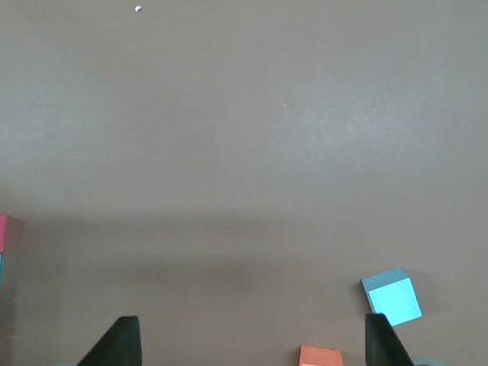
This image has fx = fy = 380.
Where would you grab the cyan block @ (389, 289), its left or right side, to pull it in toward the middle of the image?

Left

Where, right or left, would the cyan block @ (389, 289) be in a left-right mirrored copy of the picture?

Left

